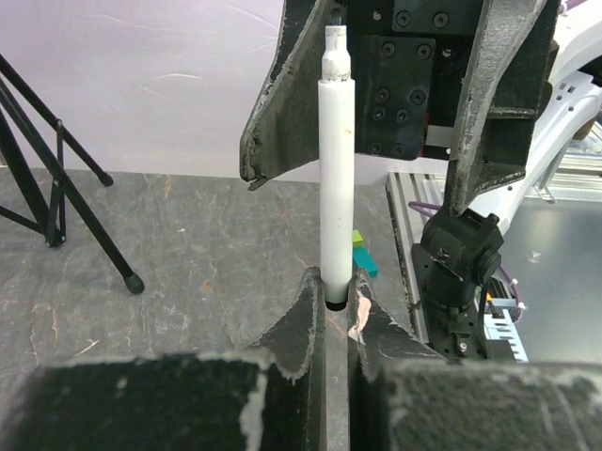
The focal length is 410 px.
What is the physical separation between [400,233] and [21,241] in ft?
1.786

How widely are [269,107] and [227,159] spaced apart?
65.4 centimetres

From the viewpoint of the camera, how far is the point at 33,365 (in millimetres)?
462

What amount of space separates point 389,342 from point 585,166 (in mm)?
943

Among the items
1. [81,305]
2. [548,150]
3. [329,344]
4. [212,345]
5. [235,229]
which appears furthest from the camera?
[235,229]

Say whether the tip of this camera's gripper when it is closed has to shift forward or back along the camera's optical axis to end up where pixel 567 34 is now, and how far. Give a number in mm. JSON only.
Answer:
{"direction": "forward", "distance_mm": 158}

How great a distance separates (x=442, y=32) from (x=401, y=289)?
1.416ft

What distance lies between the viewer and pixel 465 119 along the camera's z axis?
0.336ft

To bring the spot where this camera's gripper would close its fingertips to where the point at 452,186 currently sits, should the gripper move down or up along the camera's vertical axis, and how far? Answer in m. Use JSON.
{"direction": "up", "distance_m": 0.029}

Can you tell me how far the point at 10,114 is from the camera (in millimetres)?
437

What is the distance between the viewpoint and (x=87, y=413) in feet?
0.108

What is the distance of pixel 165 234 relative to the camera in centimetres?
62.4

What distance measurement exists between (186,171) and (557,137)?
611 millimetres

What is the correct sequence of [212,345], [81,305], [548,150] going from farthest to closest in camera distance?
1. [81,305]
2. [212,345]
3. [548,150]

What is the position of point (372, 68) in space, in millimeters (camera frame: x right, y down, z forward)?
(30, -66, 168)

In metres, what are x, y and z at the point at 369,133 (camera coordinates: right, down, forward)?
(0.031, -0.041, 0.178)

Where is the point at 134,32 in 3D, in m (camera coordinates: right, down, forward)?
(-0.249, -0.291, 0.639)

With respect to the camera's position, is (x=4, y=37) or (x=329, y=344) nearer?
(x=329, y=344)

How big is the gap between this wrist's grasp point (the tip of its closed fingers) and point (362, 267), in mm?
423

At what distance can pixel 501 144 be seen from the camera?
0.150 meters

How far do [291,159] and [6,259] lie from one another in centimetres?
59.2

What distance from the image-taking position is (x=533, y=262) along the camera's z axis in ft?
1.922

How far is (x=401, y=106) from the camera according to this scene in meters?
0.169

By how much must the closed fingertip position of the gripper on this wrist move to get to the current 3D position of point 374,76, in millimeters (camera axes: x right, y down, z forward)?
(17, -82, 21)

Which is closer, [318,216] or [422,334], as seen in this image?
[422,334]

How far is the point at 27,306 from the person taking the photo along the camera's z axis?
1.708 feet

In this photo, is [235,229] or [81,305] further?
[235,229]
